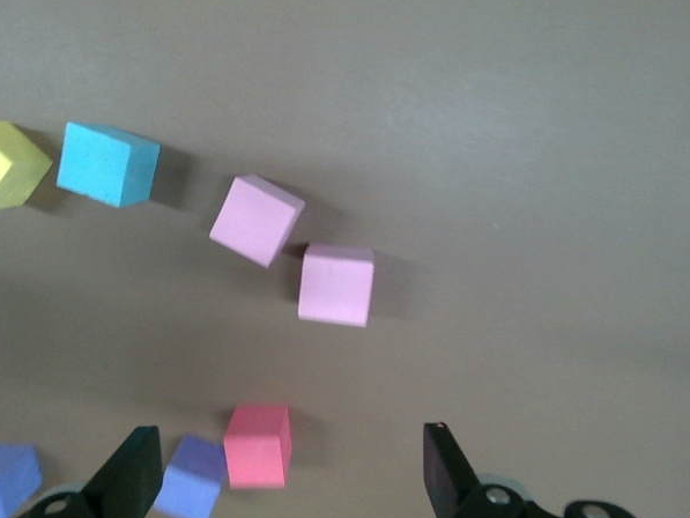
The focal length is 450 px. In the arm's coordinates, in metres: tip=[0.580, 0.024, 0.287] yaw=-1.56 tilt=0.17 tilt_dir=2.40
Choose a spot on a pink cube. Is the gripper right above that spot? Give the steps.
Pink cube: at (336, 281)
Where the gripper would land: (340, 268)
Error right in the picture ≈ -0.003 m
Error up in the picture ≈ -0.013 m
Picture right, in the arm's axes = (cos(yaw), sin(yaw)) = (cos(-1.56), sin(-1.56)) = (0.011, -1.000)
Picture up, in the arm's axes = (-sin(yaw), cos(yaw)) = (1.000, 0.011)
Move = error right × picture right + error up × picture up = -0.003 × (0.011, -1.000) + (-0.013) × (1.000, 0.011) = (-0.013, 0.003) m
Goal = tip + move = (0.580, 0.024) + (-0.013, 0.003) = (0.567, 0.027) m
Distance to move = √((-0.013)² + 0.003²) = 0.013 m
Lined up (within 0.02 m)? 0.013 < 0.02, so yes
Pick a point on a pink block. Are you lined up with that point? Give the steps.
Pink block: at (257, 217)
Where the gripper would land: (340, 268)
Error right in the picture ≈ -0.072 m
Error up in the picture ≈ 0.046 m
Picture right, in the arm's axes = (cos(yaw), sin(yaw)) = (cos(-1.56), sin(-1.56)) = (0.011, -1.000)
Picture up, in the arm's axes = (-sin(yaw), cos(yaw)) = (1.000, 0.011)
Move = error right × picture right + error up × picture up = -0.072 × (0.011, -1.000) + 0.046 × (1.000, 0.011) = (0.045, 0.073) m
Goal = tip + move = (0.580, 0.024) + (0.045, 0.073) = (0.625, 0.097) m
Distance to move = √(0.045² + 0.073²) = 0.086 m
Lined up (within 0.02 m)? 0.086 ≥ 0.02, so no
